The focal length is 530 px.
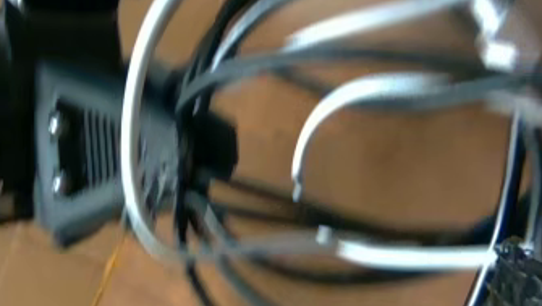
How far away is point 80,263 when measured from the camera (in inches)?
36.71

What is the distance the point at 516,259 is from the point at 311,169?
40.5 centimetres

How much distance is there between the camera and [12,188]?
195 millimetres

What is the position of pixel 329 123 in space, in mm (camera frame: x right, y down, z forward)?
(53, -28, 500)

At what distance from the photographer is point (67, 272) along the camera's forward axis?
3.027 feet

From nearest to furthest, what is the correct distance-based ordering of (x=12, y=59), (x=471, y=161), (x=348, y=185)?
(x=12, y=59) → (x=471, y=161) → (x=348, y=185)

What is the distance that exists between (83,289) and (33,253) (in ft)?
0.37

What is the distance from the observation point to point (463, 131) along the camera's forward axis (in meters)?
0.35

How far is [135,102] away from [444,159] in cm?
25.2

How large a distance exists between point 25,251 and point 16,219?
30.77 inches

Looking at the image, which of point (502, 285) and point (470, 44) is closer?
point (502, 285)

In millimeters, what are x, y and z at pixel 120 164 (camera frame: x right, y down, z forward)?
(-49, 4, 167)

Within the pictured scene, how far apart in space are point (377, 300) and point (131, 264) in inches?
23.08

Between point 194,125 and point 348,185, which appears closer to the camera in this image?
point 194,125

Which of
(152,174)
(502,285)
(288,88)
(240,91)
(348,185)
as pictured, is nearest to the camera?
(502,285)

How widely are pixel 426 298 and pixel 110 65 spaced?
230 millimetres

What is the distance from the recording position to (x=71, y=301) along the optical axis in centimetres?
92.7

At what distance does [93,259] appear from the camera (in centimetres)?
94.2

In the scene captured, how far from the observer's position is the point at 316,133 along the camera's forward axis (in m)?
0.51

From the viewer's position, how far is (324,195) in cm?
46.1

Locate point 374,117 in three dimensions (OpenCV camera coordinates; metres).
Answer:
(0.083, -0.030, 0.442)

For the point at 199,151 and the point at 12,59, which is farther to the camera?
the point at 12,59

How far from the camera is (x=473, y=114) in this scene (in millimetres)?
352
